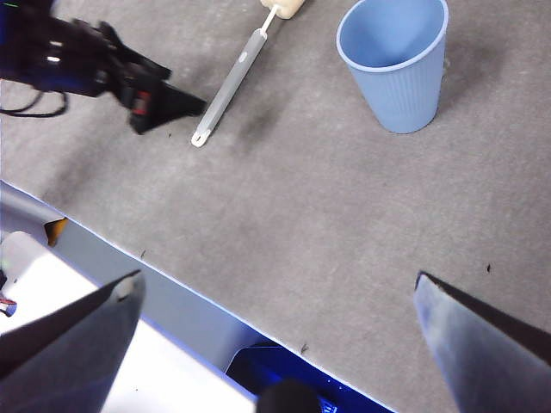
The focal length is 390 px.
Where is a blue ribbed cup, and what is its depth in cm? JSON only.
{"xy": [391, 40], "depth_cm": 34.5}
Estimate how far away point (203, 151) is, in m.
0.469
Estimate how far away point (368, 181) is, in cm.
37.1
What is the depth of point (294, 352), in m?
0.339
